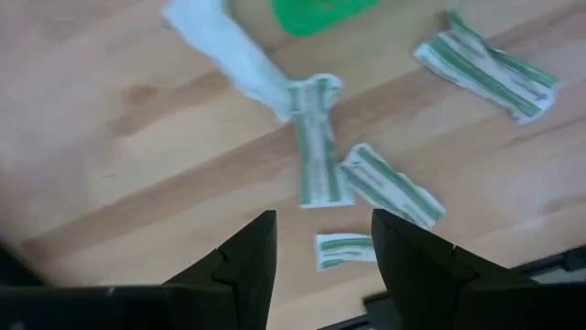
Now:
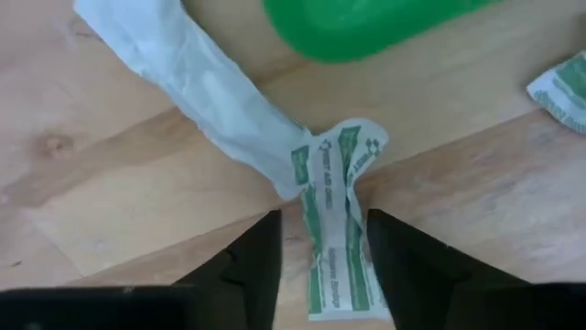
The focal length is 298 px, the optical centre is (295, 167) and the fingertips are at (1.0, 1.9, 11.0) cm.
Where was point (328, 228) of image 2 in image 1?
[310, 140]
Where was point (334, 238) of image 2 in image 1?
[316, 151]
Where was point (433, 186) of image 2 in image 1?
[369, 115]
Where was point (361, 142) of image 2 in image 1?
[328, 88]
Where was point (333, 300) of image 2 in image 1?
[318, 195]
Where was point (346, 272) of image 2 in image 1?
[325, 175]
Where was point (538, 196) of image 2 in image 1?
[432, 120]
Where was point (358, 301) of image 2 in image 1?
[332, 194]
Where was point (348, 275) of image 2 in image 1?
[326, 177]
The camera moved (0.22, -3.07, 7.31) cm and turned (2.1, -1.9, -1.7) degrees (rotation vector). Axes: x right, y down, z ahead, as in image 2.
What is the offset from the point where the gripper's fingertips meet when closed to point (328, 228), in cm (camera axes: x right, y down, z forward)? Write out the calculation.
In image 1: (310, 140)
Lens distortion: small
With the camera's turn undone = (310, 140) rotated by (-2.1, 1.9, 1.7) degrees = (321, 152)
Disparity in y = 152 - 228 = -76 px
Pixels from centre = 152 - 167 = -15 px
Depth = (focal length * move down - pixels from centre * move ahead) / disparity = (298 * (-3.07) - (-15) * 7.31) / (-76) = (-914.86 - (-109.65)) / (-76) = -805.21 / (-76) = 10.6 cm
Right of the camera = (x - centre x) * depth / focal length = (328 - 295) * 10.6 / 298 = 1.2 cm
Down from the camera = (y - centre y) * depth / focal length = (228 - 167) * 10.6 / 298 = 2.2 cm
From the fingertips = (right, down, depth) - fingertips = (1.2, 2.2, 10.6) - (1.0, 1.9, 11.0) = (0.2, 0.3, -0.4) cm
Between the fingers? yes
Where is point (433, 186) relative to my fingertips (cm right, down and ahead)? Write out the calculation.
In image 1: (369, 115)
Lens distortion: small
With the camera's turn undone = (369, 115) rotated by (-2.1, 1.9, 1.7) degrees = (380, 128)
Disparity in y = 128 - 186 = -58 px
Pixels from centre = 128 - 167 = -39 px
Depth = (focal length * move down - pixels from centre * move ahead) / disparity = (298 * (-3.07) - (-39) * 7.31) / (-58) = (-914.86 - (-285.09)) / (-58) = -629.77 / (-58) = 10.9 cm
Right of the camera = (x - centre x) * depth / focal length = (433 - 295) * 10.9 / 298 = 5.0 cm
Down from the camera = (y - centre y) * depth / focal length = (186 - 167) * 10.9 / 298 = 0.7 cm
From the fingertips = (right, down, depth) - fingertips = (5.0, 0.7, 10.9) - (1.0, 1.9, 11.0) = (4.0, -1.2, -0.1) cm
Between the fingers? maybe
